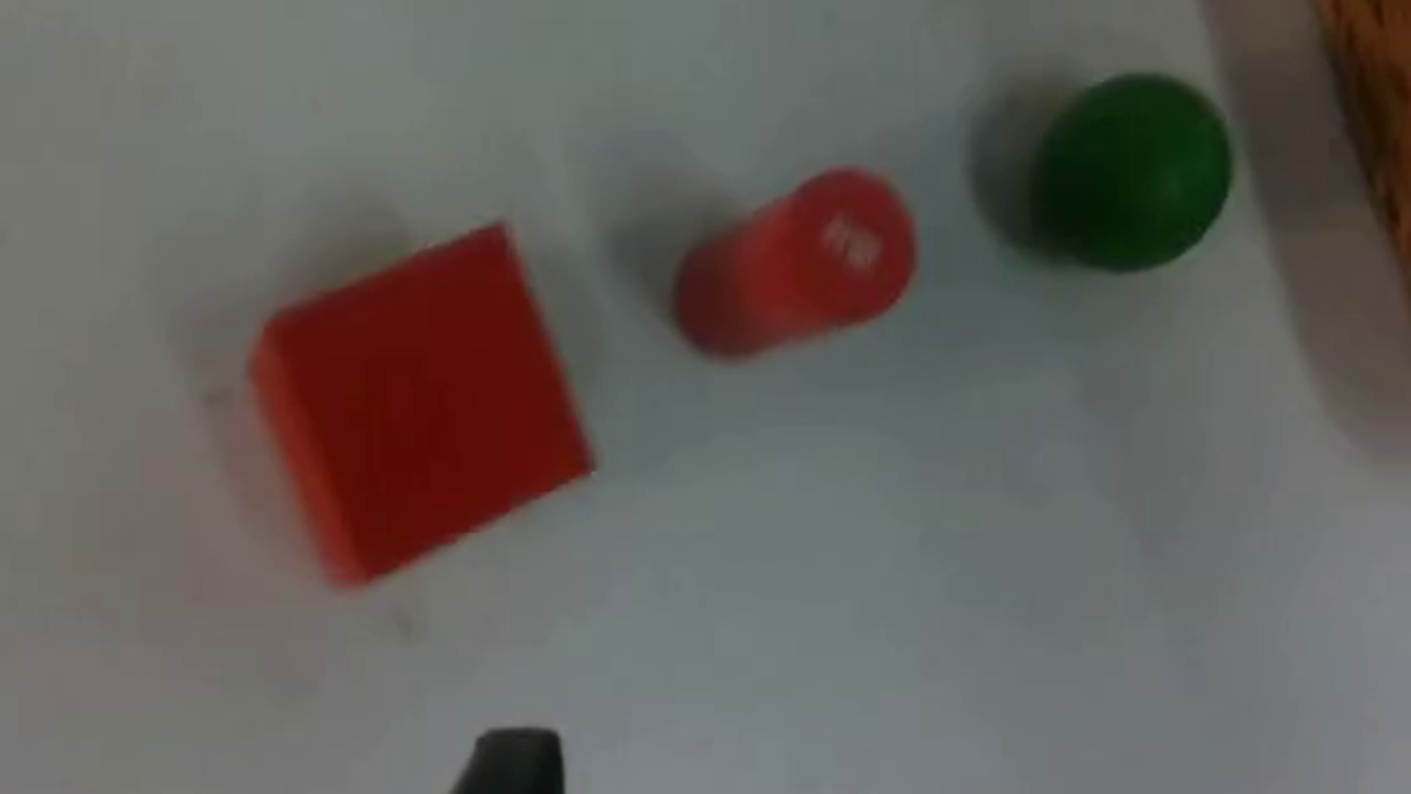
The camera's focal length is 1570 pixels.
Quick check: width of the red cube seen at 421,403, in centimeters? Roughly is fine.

6 centimeters

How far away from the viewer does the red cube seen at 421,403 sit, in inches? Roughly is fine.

11 inches

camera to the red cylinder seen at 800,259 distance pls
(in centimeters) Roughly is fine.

28 centimeters

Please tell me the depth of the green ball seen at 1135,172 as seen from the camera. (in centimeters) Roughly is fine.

35 centimeters

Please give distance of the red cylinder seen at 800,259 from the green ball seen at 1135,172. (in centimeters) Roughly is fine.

11 centimeters

